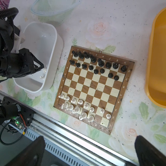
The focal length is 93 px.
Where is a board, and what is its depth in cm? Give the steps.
Position in the image: (96, 86)
Opposite edges: (62, 77), (122, 98)
Size in pixels = sqrt((122 - 62)^2 + (98 - 77)^2) = 64 px
Physical size ≈ 23.9 cm
Depth = focal length * physical size / size in pixels = 93 * 23.9 / 64 = 34.7 cm
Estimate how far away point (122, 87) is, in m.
0.305
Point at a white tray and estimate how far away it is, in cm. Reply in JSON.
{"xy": [57, 40], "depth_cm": 33.2}
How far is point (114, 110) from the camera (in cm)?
30.9
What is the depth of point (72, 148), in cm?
36.4
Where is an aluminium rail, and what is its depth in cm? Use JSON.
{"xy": [73, 134], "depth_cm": 36.9}
